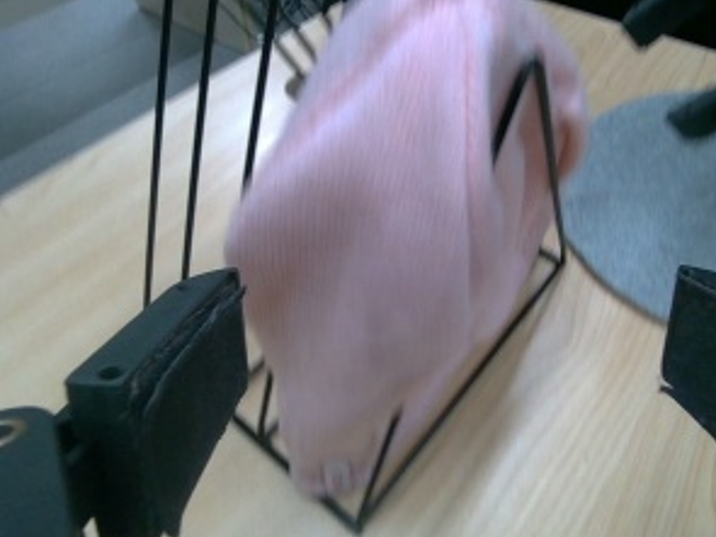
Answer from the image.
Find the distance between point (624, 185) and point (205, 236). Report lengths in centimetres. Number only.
28.0
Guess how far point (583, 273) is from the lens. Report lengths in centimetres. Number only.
30.6
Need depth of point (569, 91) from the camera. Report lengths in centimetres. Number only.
18.0
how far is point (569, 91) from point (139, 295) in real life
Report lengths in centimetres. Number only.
26.3
